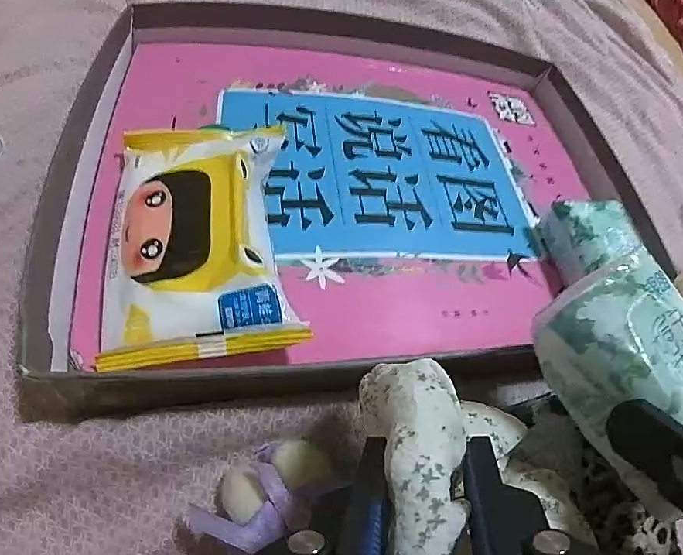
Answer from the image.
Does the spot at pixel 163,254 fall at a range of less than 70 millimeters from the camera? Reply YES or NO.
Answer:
NO.
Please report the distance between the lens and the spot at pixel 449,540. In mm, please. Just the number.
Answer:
87
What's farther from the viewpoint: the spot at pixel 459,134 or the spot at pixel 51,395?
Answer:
spot at pixel 459,134
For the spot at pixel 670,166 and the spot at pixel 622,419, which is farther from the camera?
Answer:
spot at pixel 670,166
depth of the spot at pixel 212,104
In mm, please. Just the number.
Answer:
238
